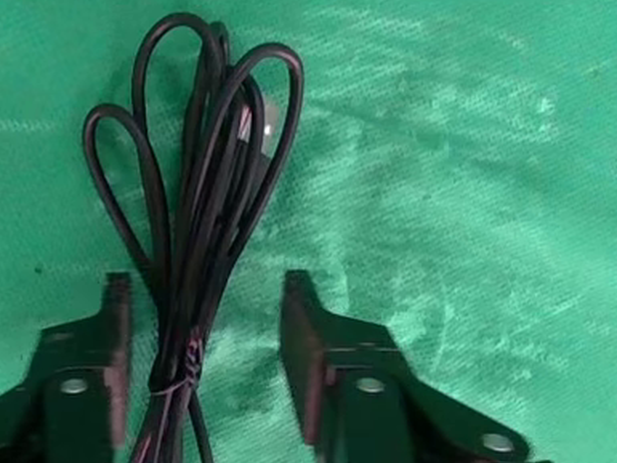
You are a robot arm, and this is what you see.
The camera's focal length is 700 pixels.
Camera-to-spot at [133, 402] range? I need it in centimetres. Leave out the unit. 16.9
the depth at the spot at [330, 265]? I need it in centimetres. Leave out the unit. 17.8
How far away from the viewer does the spot at [431, 255] sit? I need it in centimetres. Leave out the unit. 18.7
The spot at [286, 255]: less than 7.6 cm from camera? No
Please estimate how far the spot at [61, 449] lies from the spot at [7, 306]. I need it in centimetres. Leave out the unit. 6.3
camera to the spot at [564, 327] distance pls
I need it in centimetres. Leave out the unit. 20.3
I'd like the distance from the camera to the spot at [61, 449]. I need it in centimetres. Leave out the unit. 10.0
Report the depth value at the spot at [7, 306]. I need it in centimetres. Leave out the unit. 15.2
